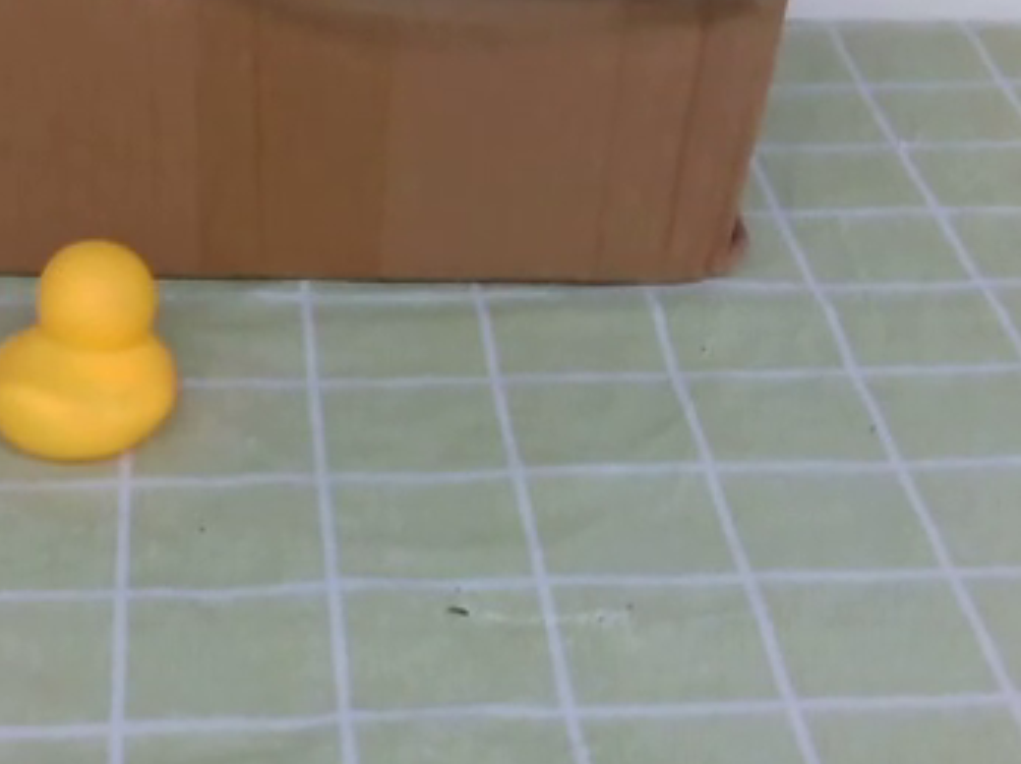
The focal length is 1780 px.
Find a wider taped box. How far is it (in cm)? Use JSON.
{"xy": [308, 30], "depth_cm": 44.7}
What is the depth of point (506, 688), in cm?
38.5
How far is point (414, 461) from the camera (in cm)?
44.2
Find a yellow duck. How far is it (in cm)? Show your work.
Position in the image: (81, 387)
Edges: (40, 455), (150, 270)
Size in the image = √((150 − 40)² + (455 − 270)²) = 215 px
True size ≈ 5.2 cm
Depth = focal length × true size ÷ size in the image = 1780 × 5.2 ÷ 215 = 43.1 cm
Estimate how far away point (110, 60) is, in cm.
45.2
